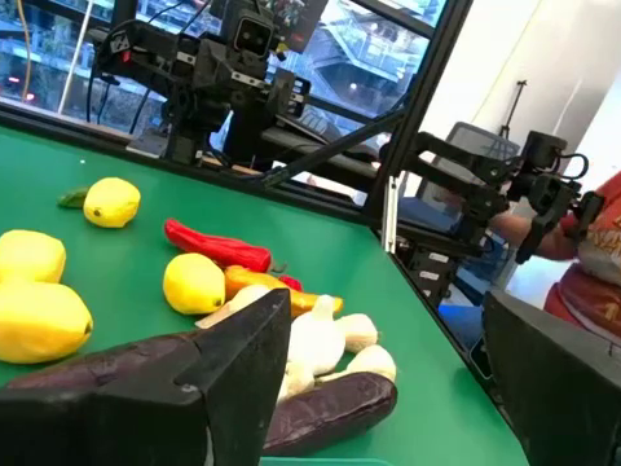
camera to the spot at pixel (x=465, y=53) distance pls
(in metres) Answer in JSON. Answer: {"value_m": 3.412}
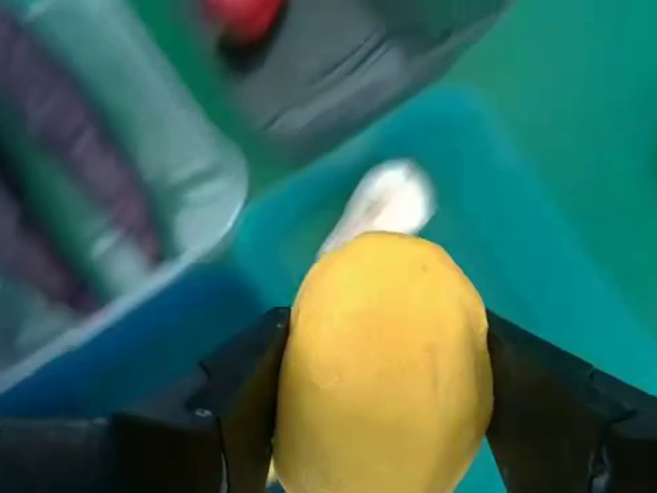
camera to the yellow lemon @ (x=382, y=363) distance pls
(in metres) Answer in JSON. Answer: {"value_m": 0.078}
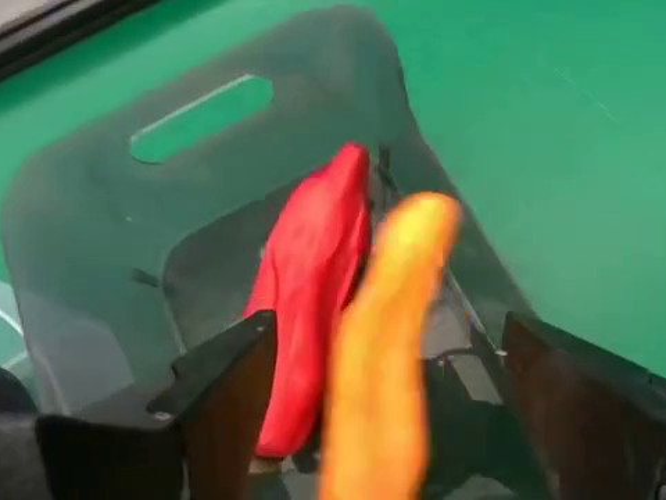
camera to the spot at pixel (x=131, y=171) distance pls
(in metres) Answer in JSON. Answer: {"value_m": 0.234}
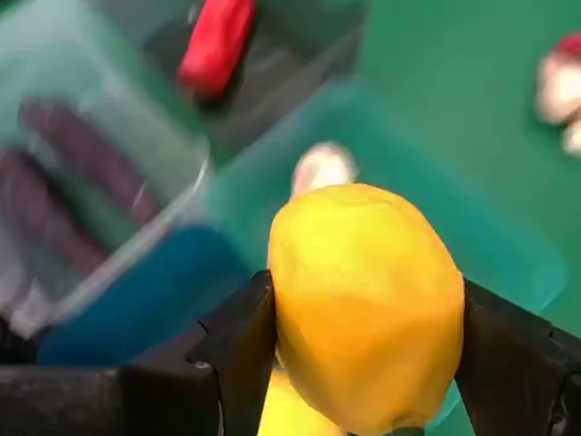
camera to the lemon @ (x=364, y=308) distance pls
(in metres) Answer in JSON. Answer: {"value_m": 0.080}
